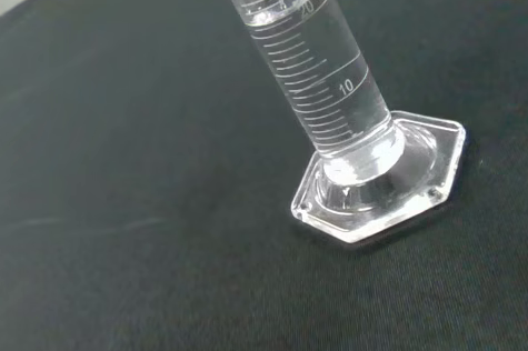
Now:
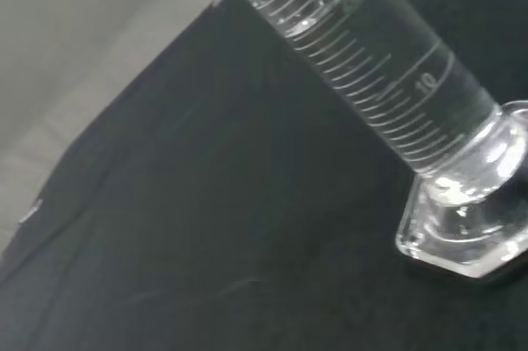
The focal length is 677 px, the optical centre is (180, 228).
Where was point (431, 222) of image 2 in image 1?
[321, 195]
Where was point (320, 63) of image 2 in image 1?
[271, 54]
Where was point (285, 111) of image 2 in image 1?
[192, 76]
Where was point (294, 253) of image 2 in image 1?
[195, 204]
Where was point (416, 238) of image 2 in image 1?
[306, 206]
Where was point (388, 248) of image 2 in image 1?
[282, 210]
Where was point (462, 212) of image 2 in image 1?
[346, 192]
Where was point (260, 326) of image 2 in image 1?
[161, 260]
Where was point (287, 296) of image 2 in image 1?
[187, 238]
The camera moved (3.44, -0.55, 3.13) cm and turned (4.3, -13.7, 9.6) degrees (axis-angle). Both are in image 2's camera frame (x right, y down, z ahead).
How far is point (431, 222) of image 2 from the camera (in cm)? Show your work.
In image 1: (321, 195)
Lens distortion: small
With the camera's turn undone = (321, 195) rotated by (-4.3, 13.7, -9.6) degrees = (497, 206)
Shift in x = 497 − 431 = 66 px
Pixels from centre = 497 − 180 = 317 px
Depth = (focal length × move right − pixels from centre × move ahead) / shift = (677 × 3.44 − 317 × 3.13) / 66 = (2328.88 − 992.21) / 66 = 1336.67 / 66 = 20.3 cm
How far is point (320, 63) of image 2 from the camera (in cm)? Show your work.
In image 1: (271, 54)
Lens distortion: small
With the camera's turn undone = (271, 54) rotated by (-4.3, 13.7, -9.6) degrees = (412, 72)
Shift in x = 412 − 320 = 92 px
Pixels from centre = 412 − 180 = 232 px
Depth = (focal length × move right − pixels from centre × move ahead) / shift = (677 × 3.44 − 232 × 3.13) / 92 = (2328.88 − 726.16) / 92 = 1602.72 / 92 = 17.4 cm
